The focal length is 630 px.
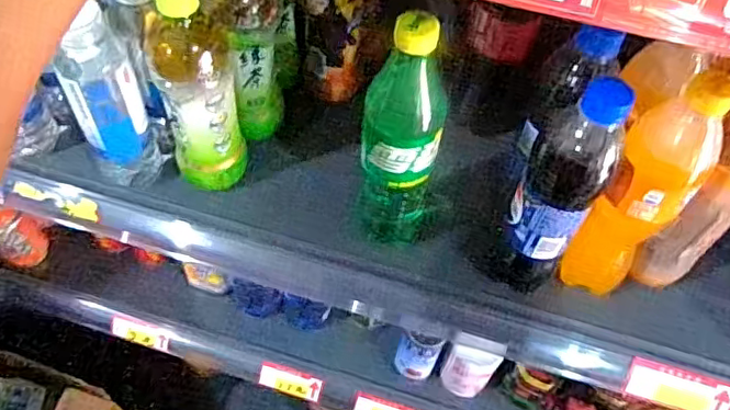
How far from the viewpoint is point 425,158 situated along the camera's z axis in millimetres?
500

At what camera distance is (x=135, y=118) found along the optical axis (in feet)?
1.828

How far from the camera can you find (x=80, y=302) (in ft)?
3.496

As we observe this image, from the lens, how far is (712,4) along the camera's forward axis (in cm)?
26.3

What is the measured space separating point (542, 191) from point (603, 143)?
6.2 cm

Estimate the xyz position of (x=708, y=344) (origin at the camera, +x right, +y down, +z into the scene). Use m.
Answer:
(0.340, 0.138, 0.626)

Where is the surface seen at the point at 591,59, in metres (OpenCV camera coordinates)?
(0.167, -0.107, 0.465)

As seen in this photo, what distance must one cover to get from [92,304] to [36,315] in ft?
0.282

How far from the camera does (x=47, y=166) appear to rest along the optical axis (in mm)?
664

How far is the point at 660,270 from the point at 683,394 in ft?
0.360

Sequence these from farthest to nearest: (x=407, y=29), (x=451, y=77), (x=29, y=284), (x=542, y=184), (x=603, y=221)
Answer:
(x=29, y=284)
(x=451, y=77)
(x=603, y=221)
(x=542, y=184)
(x=407, y=29)

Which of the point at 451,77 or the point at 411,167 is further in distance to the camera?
the point at 451,77

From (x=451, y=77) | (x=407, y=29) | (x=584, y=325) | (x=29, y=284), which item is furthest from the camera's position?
(x=29, y=284)

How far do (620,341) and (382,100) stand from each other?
418 mm

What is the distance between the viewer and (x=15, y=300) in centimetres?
101.3

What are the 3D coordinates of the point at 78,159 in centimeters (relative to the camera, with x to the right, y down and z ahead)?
(-31.2, -5.0, 68.2)

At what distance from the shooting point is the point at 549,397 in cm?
83.0

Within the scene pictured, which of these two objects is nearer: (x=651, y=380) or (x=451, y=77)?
(x=651, y=380)

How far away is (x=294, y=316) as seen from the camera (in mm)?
922

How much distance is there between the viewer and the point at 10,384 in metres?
1.028

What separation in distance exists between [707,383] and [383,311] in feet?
1.332

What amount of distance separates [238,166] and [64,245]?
531 millimetres

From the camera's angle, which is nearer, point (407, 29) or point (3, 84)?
point (3, 84)
